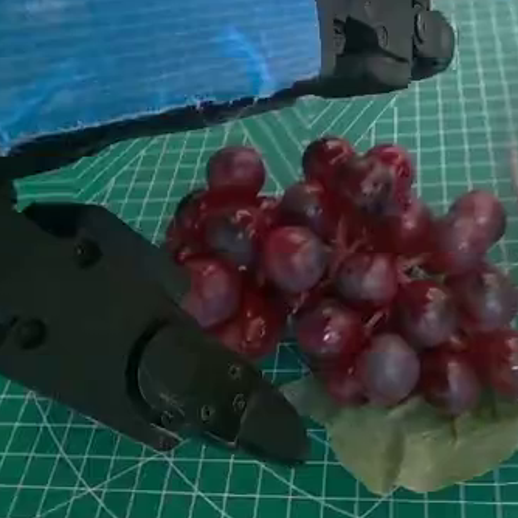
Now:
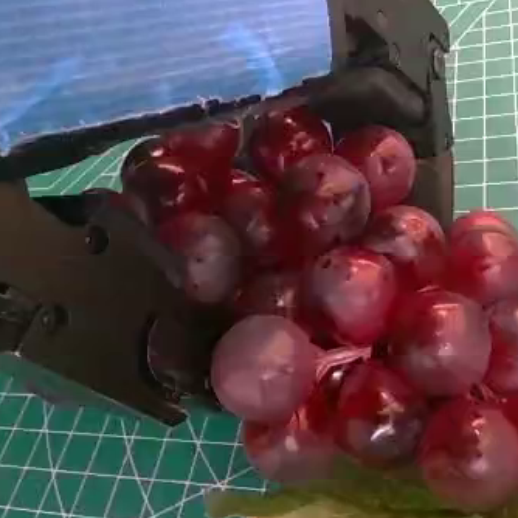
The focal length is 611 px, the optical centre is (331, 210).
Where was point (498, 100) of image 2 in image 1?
[450, 120]
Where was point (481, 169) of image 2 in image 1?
[440, 172]
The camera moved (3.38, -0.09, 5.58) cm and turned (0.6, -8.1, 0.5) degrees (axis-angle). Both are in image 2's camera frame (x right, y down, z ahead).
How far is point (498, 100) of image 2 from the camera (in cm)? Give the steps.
Same point in image 1: (450, 120)
Lens distortion: small
Corrected for the turn = (450, 120) rotated by (-0.6, 8.1, -0.5) degrees = (542, 122)
Parallax in x = 542 - 498 = 44 px
Pixels from centre = 542 - 331 = 211 px
Depth = (focal length * move right - pixels from centre * move ahead) / parallax = (611 * 3.38 - 211 * 5.58) / 44 = (2065.18 - 1177.38) / 44 = 887.8 / 44 = 20.2 cm
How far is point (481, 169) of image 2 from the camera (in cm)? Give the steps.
Same point in image 1: (440, 172)
Lens distortion: small
Corrected for the turn = (440, 172) rotated by (-0.6, 8.1, -0.5) degrees = (532, 176)
Parallax in x = 532 - 481 = 51 px
Pixels from centre = 532 - 331 = 201 px
Depth = (focal length * move right - pixels from centre * move ahead) / parallax = (611 * 3.38 - 201 * 5.58) / 51 = (2065.18 - 1121.58) / 51 = 943.6 / 51 = 18.5 cm
